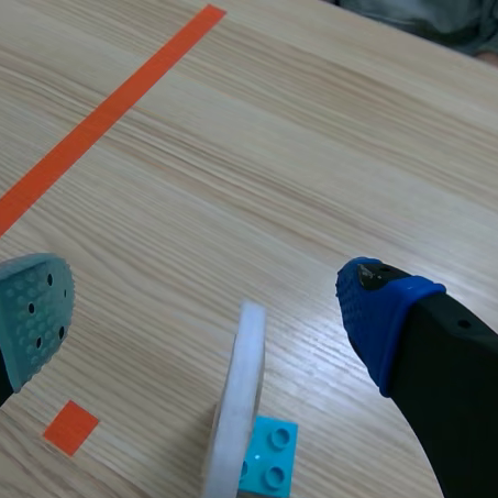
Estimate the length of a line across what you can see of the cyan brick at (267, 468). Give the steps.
Real size ≈ 3.3 cm
Edge pixels: (262, 496), (278, 419)
Size in the image = √((278 - 262)² + (496 - 419)²) = 79 px
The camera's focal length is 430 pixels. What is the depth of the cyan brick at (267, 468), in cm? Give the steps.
Depth = focal length × real size / size in the image = 430 × 3.3 / 79 = 18.0 cm
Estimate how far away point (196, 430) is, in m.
0.214
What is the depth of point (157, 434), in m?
0.212
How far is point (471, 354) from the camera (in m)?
0.079
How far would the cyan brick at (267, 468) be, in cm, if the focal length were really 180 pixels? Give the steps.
Depth = focal length × real size / size in the image = 180 × 3.3 / 79 = 7.5 cm
